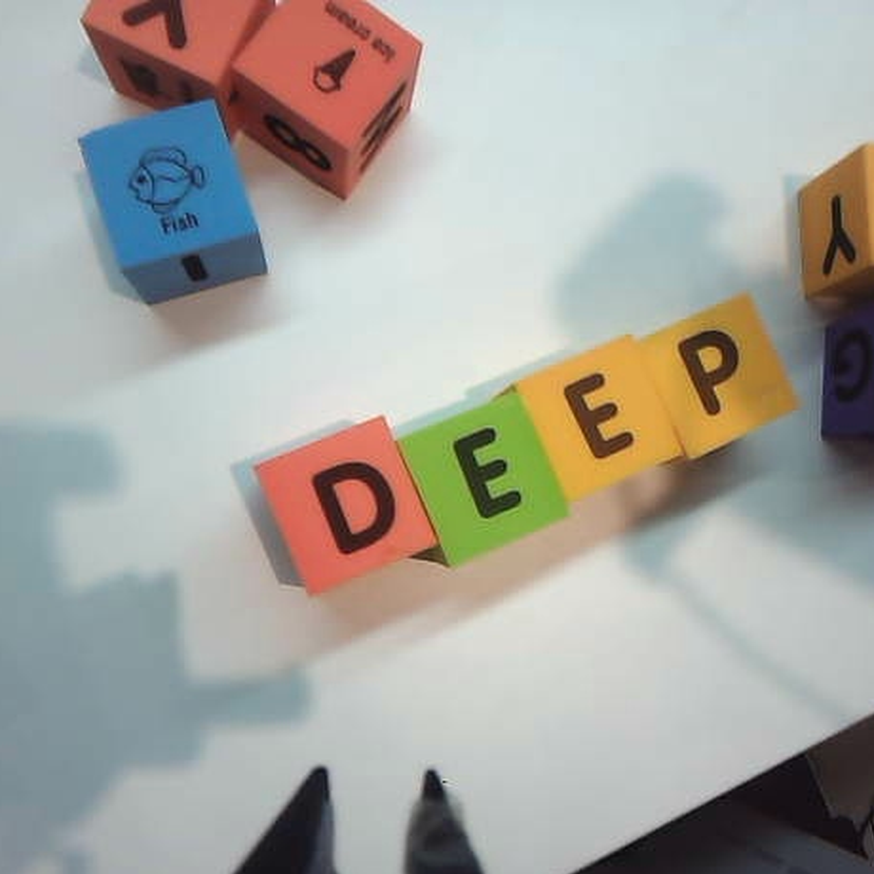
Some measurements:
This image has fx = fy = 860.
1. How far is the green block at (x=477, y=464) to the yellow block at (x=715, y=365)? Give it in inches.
~4.0 inches
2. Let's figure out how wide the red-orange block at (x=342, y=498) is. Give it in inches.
~1.9 inches
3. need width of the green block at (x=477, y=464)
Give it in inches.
~1.9 inches
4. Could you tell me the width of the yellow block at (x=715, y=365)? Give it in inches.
~2.0 inches
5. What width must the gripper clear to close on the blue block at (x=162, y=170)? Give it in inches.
~1.9 inches
